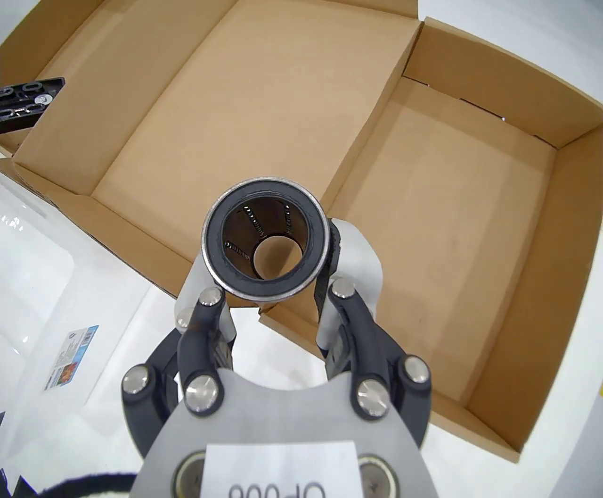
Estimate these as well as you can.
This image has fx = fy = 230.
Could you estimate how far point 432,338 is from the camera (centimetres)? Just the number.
20.5
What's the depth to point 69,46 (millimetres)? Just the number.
324
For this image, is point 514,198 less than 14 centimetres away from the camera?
no
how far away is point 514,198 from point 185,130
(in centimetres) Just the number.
33.4
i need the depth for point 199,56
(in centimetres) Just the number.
22.5
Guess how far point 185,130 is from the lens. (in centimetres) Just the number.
20.6
